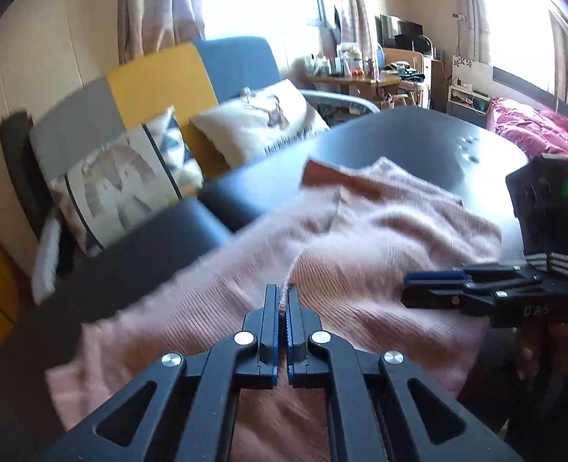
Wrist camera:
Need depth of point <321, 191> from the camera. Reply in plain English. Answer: Close to 11.1 inches.
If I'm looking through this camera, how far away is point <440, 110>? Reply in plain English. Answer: About 78.0 inches from the camera.
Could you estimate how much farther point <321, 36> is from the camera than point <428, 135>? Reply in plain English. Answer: About 30.7 inches.
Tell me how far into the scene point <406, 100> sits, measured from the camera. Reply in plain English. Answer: I'd estimate 53.0 inches.
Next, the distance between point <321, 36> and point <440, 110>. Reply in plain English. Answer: Close to 66.4 inches.
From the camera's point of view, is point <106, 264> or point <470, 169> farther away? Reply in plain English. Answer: Point <470, 169> is more distant.
